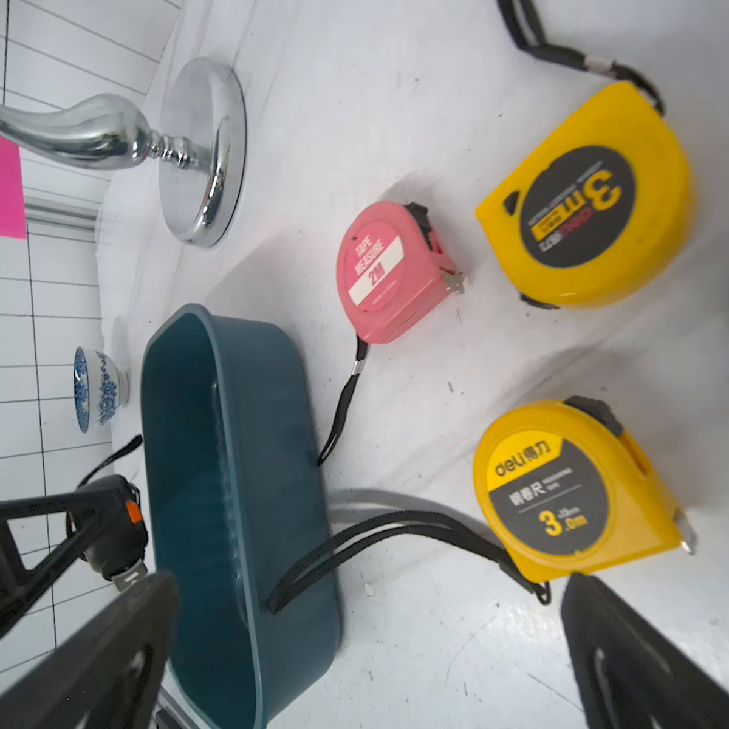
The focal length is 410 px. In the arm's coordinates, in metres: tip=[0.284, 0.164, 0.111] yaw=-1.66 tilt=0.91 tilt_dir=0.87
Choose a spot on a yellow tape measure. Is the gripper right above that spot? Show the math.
Yellow tape measure: pixel (570, 491)
Where the gripper would land: (519, 521)
Offset right in the picture ≈ 0.018 m
Offset up in the picture ≈ 0.014 m
Picture right, in the arm's axes = (cos(yaw), sin(yaw)) = (cos(-1.66), sin(-1.66)) = (-0.089, -0.996)
Picture up, in the arm's axes = (-sin(yaw), cos(yaw)) = (0.996, -0.089)
Move = offset right × picture right + offset up × picture up = 0.018 × (-0.089, -0.996) + 0.014 × (0.996, -0.089) = (0.012, -0.019) m
Goal = tip + move = (0.284, 0.164) + (0.012, -0.019) = (0.296, 0.145) m
Length of the move = √(0.012² + (-0.019)²) = 0.022 m
Lined up (within 0.02 m)? 0.022 ≥ 0.02, so no
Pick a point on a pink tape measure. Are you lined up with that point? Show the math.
Pink tape measure: pixel (387, 270)
Where the gripper would land: (519, 521)
Offset right in the picture ≈ -0.067 m
Offset up in the picture ≈ 0.093 m
Picture right, in the arm's axes = (cos(yaw), sin(yaw)) = (cos(-1.66), sin(-1.66)) = (-0.089, -0.996)
Picture up, in the arm's axes = (-sin(yaw), cos(yaw)) = (0.996, -0.089)
Move = offset right × picture right + offset up × picture up = -0.067 × (-0.089, -0.996) + 0.093 × (0.996, -0.089) = (0.099, 0.058) m
Goal = tip + move = (0.284, 0.164) + (0.099, 0.058) = (0.383, 0.222) m
Length of the move = √(0.099² + 0.058²) = 0.115 m
Lined up (within 0.02 m)? 0.115 ≥ 0.02, so no
